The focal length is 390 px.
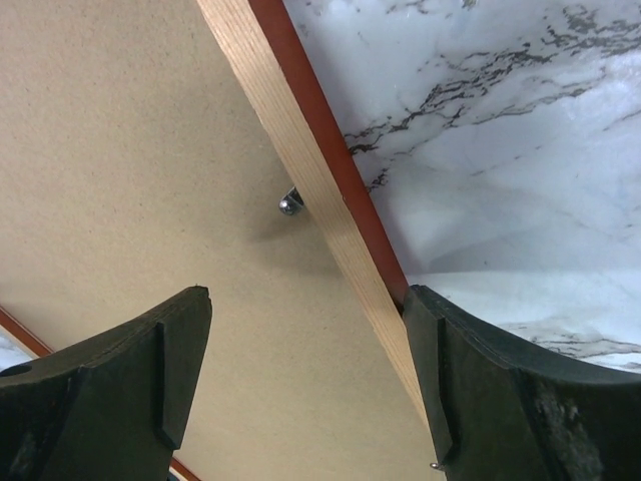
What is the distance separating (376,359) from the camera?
19.2 centimetres

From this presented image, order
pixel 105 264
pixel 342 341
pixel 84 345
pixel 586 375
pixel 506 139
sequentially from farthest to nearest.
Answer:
pixel 105 264 > pixel 342 341 > pixel 506 139 > pixel 84 345 > pixel 586 375

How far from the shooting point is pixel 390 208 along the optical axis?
0.476 feet

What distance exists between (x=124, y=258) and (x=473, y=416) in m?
0.188

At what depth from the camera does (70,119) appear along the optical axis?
0.521 ft

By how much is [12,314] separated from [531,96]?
37.7 cm

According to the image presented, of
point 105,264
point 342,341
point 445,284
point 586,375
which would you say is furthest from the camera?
point 105,264

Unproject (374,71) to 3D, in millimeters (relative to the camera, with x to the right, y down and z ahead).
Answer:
(15, -51, 117)

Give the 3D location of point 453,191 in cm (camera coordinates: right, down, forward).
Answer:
(4.4, -1.7, 13.3)

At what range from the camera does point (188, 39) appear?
0.404ft

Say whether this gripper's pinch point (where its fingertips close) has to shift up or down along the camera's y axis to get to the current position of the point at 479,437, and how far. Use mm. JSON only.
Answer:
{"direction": "down", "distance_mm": 21}

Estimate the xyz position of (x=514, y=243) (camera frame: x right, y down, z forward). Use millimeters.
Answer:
(67, 0, 137)

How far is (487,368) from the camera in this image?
0.077m

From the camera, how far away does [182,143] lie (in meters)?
0.149

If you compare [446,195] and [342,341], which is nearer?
[446,195]

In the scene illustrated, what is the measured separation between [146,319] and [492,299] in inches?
4.94

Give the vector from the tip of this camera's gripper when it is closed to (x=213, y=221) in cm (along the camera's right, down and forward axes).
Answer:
(-4.1, -2.9, 2.0)

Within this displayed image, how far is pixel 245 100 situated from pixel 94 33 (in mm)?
57

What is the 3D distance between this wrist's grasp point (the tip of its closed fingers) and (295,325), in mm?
52

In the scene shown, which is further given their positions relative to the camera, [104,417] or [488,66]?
[488,66]

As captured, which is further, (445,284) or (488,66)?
(445,284)

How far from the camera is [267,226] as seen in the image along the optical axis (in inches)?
6.34

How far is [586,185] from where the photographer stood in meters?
0.117

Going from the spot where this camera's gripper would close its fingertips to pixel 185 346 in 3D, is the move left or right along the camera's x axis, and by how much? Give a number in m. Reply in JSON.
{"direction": "left", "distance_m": 0.036}

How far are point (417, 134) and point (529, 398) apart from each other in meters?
0.086

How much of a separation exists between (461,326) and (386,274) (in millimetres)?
47

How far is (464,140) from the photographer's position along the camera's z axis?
0.397 ft
